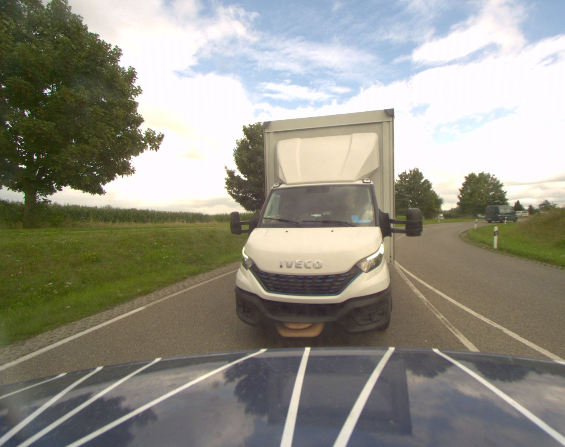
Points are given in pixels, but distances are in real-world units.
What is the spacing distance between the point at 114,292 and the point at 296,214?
4.83 meters

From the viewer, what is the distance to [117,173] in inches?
545

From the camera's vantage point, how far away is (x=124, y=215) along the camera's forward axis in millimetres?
26938

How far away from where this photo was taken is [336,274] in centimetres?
259

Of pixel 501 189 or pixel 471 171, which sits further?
pixel 471 171

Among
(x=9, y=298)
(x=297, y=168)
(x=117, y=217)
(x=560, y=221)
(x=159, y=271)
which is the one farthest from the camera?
(x=117, y=217)

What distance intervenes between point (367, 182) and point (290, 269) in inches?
86.7

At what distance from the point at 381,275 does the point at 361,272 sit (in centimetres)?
34

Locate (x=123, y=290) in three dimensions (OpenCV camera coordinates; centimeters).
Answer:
(-376, 162, 649)

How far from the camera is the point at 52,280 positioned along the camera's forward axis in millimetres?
6506

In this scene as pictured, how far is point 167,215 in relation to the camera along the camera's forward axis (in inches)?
1240

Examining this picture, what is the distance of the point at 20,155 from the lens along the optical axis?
36.9ft

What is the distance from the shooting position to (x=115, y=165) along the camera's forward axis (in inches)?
559

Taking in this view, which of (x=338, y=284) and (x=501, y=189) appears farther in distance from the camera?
(x=501, y=189)

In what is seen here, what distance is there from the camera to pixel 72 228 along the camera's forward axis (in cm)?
1402

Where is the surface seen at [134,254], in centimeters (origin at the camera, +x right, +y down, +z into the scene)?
(-473, 100, 876)

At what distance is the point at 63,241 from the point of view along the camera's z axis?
7.88m

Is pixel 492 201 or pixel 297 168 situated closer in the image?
pixel 297 168

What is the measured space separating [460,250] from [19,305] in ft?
49.5

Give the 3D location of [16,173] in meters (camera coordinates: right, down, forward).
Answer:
(-11.48, -2.21, 12.30)

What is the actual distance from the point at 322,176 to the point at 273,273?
2003 mm

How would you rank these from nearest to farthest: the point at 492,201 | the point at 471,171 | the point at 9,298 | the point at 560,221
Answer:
1. the point at 9,298
2. the point at 560,221
3. the point at 492,201
4. the point at 471,171

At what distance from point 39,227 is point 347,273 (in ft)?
49.8
